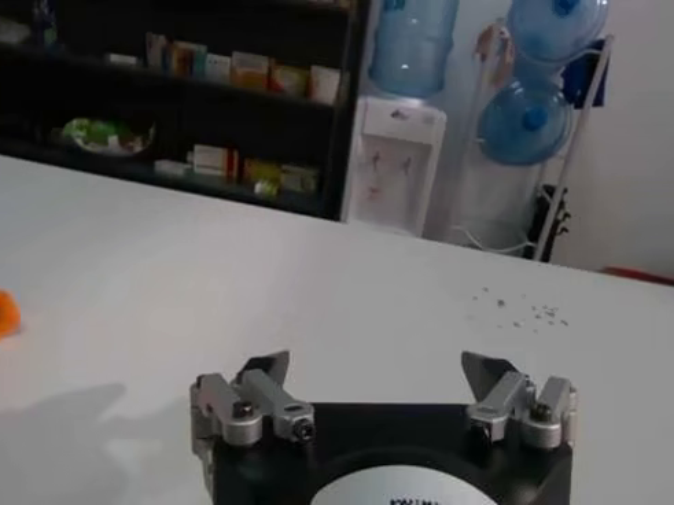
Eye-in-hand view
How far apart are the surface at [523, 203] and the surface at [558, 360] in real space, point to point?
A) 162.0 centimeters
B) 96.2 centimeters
A) 162.0 centimeters

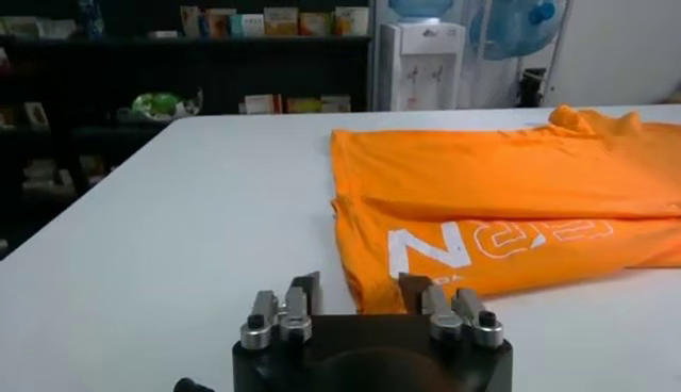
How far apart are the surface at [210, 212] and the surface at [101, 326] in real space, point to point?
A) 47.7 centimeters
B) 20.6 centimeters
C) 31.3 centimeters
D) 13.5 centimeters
D) 13.5 centimeters

